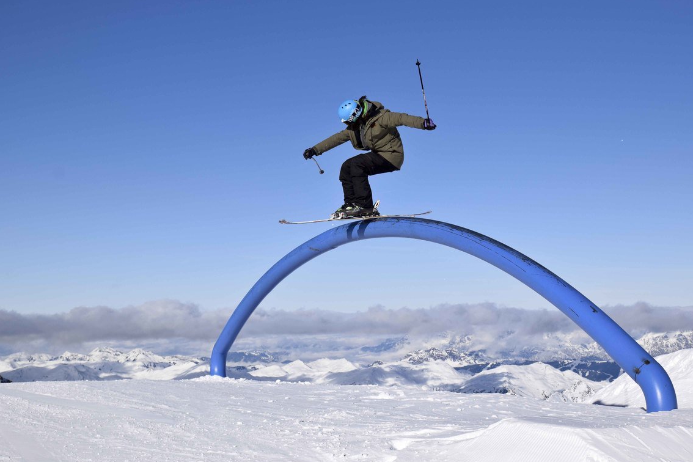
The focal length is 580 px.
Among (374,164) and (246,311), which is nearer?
(374,164)

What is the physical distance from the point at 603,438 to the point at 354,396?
621 centimetres

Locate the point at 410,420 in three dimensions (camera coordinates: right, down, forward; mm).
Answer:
(958, 2818, 8554)

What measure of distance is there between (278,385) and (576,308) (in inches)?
266

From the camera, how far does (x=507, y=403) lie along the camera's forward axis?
1037cm

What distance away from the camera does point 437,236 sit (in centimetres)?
1175

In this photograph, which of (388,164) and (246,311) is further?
(246,311)

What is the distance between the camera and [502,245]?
35.6ft

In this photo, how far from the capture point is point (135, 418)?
8265mm

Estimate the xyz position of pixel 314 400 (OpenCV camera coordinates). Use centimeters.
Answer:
(-59, 314, 1066)

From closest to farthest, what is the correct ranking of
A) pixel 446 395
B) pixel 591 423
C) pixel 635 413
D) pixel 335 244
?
1. pixel 591 423
2. pixel 635 413
3. pixel 446 395
4. pixel 335 244

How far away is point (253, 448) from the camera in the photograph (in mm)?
6727

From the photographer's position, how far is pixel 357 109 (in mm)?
11171

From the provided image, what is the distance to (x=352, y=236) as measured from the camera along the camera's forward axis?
1308 cm

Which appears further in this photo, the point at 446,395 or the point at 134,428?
the point at 446,395

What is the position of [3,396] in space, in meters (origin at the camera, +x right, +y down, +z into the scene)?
(-5.23, 2.52, 8.77)

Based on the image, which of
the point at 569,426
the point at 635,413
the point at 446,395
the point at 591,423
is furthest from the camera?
the point at 446,395

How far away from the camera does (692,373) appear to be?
1472cm

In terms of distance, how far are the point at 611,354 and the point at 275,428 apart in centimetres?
564

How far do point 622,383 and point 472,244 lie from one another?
11340mm

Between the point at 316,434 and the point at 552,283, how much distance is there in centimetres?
501

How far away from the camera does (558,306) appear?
998 centimetres

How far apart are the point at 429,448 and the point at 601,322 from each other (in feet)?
15.1
